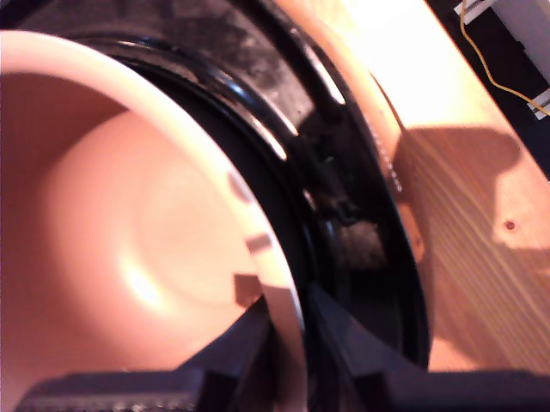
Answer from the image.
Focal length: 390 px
- How far from the camera would you say pixel (x=182, y=353) is in millimeters? A rough figure will do.
- 178 mm
- Camera-to-pixel (x=273, y=383) range in millimeters? A rough figure will do.
- 109 mm
- What's the length of the vector from pixel (x=270, y=352) to pixel (x=182, y=353) in millimeters? A rough figure will do.
- 89 mm
- How far does pixel (x=486, y=389) lie from the point of view of this shot in millimeters? A rough figure will do.
- 53 mm
